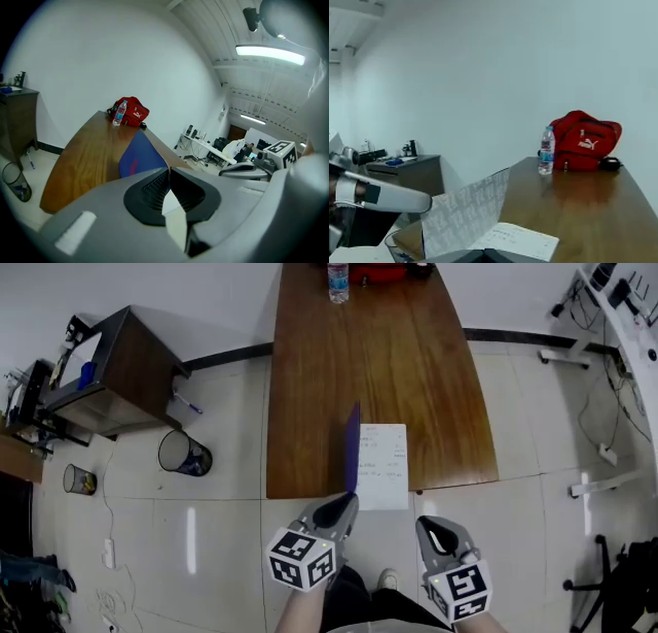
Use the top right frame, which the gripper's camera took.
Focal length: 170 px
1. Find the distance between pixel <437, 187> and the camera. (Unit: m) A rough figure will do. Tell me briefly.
From the lens, pixel <437, 187> is about 1.54 m away.
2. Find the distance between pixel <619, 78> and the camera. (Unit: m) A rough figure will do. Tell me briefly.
From the lens, pixel <619, 78> is about 0.83 m away.
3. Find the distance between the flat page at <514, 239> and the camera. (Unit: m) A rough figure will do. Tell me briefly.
From the lens, the flat page at <514, 239> is about 0.28 m away.
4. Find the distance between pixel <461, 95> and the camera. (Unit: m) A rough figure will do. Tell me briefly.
From the lens, pixel <461, 95> is about 1.39 m away.
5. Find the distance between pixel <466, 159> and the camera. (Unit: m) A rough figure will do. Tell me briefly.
From the lens, pixel <466, 159> is about 1.42 m away.
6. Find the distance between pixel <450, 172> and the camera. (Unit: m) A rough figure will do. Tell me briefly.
From the lens, pixel <450, 172> is about 1.53 m away.
